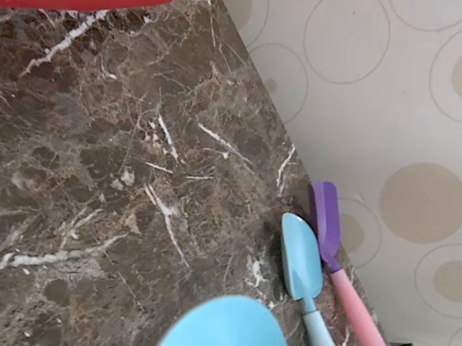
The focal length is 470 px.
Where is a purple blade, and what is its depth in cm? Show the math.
Position in the image: (323, 191)
Edge pixels: (321, 182), (330, 270)
Apparent size = √((330 − 321)² + (270 − 182)²) = 88 px
Real size ≈ 9.8 cm
Distance = focal length × real size / apparent size = 470 × 9.8 / 88 = 52.3 cm
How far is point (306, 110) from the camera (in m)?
0.652
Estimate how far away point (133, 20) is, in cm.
43.0
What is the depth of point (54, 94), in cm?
33.3
